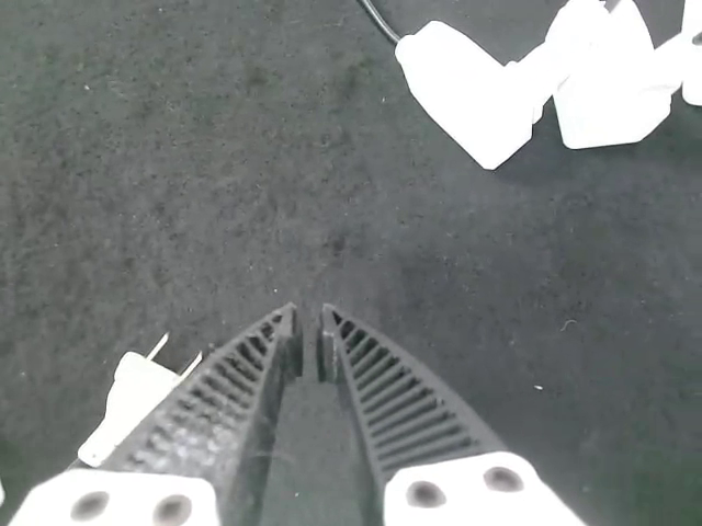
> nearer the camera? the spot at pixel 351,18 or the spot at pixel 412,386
the spot at pixel 412,386
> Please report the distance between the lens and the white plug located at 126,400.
approx. 0.173m
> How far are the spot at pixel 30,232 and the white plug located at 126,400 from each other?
approx. 0.080m
